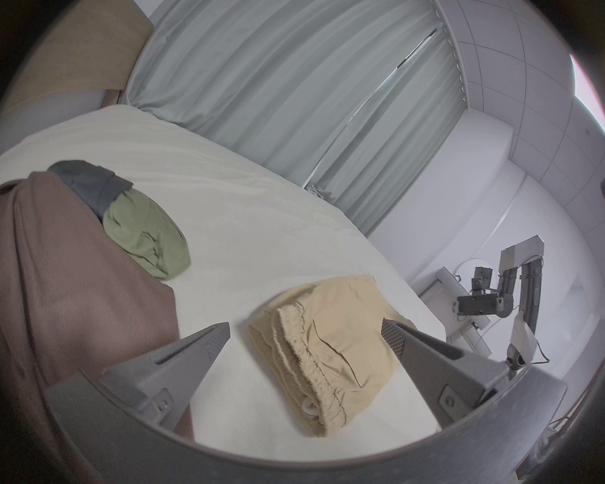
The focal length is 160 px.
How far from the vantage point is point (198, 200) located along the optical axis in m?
0.30

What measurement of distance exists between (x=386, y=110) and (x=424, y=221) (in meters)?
1.43

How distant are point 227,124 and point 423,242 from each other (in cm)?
237.9

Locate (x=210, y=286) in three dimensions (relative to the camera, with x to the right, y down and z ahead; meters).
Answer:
(-0.120, 0.058, 0.193)

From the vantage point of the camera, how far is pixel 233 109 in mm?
765

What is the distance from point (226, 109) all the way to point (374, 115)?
1.15 m

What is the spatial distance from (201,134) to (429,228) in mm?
2492

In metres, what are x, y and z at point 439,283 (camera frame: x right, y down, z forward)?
(1.975, 0.588, 1.897)

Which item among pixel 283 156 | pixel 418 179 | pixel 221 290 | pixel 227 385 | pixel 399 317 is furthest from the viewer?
pixel 418 179

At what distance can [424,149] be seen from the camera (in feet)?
5.07

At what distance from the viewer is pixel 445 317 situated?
5.850 ft

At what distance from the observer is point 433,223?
173.7 cm

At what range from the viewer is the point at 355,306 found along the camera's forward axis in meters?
0.34

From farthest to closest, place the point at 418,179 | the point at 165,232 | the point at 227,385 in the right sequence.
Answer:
the point at 418,179, the point at 165,232, the point at 227,385

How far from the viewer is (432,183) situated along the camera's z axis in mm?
1717

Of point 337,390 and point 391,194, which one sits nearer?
point 337,390

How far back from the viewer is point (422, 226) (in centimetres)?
182.1

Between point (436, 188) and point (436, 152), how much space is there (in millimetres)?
535

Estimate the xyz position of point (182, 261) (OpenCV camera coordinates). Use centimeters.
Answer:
(-14.8, 2.4, 17.3)

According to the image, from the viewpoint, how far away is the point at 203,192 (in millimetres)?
338

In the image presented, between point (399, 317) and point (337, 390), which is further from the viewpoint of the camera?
point (399, 317)

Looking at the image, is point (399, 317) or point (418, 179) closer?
point (399, 317)

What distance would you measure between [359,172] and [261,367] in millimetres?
1668
